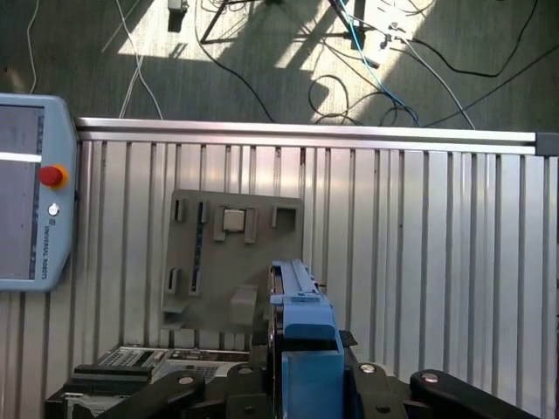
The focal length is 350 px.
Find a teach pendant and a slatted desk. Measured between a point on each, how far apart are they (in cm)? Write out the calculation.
Teach pendant: pixel (31, 201), depth: about 51.7 cm
Slatted desk: pixel (437, 263), depth: about 55.5 cm
Offset in the image plane: about 63.6 cm
Depth offset = 55.5 - 51.7 = 3.8 cm
Total distance = sqrt(offset in the image plane^2 + depth offset^2) = sqrt(63.6^2 + 3.8^2) = 63.7 cm
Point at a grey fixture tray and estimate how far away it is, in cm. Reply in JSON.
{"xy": [202, 289], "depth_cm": 53.9}
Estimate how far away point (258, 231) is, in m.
0.542
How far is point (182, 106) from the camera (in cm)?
140.4
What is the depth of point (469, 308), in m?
0.554
